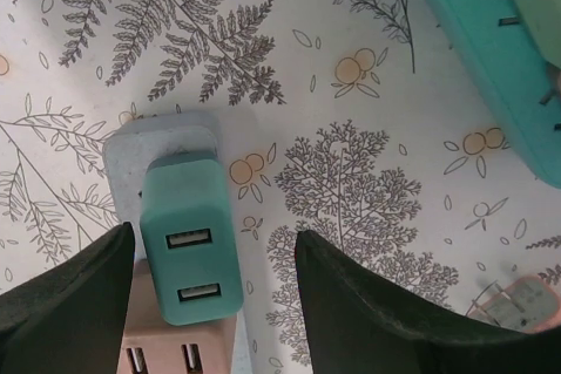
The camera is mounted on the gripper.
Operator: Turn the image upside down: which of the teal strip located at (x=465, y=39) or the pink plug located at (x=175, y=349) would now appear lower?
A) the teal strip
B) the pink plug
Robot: A
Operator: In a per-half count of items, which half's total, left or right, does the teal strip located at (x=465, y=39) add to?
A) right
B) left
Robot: A
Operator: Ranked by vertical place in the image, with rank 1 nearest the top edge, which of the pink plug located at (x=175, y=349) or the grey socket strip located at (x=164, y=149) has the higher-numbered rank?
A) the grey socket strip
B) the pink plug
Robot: B
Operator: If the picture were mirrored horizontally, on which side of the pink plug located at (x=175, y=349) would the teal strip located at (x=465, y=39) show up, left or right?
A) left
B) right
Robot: A
